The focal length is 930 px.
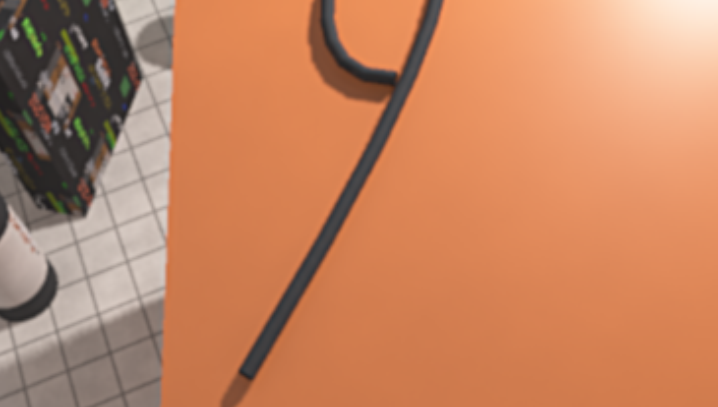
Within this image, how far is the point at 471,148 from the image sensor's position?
1.196 feet

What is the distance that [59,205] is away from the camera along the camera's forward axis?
38.78 inches

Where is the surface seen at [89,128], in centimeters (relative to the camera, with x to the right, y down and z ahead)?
(-28.6, -7.9, 96.5)

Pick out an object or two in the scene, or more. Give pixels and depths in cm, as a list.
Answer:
- box (44, 52): 83.5 cm

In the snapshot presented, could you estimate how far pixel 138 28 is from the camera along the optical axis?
1127 mm

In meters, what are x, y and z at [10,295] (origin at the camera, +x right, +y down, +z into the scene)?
(-0.340, 0.091, 0.890)

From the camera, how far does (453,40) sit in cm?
39.0

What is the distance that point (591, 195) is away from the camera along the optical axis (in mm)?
353

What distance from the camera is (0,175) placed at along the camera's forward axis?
1030 millimetres

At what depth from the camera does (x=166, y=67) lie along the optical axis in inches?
43.15

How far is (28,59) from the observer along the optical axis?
2.654 feet
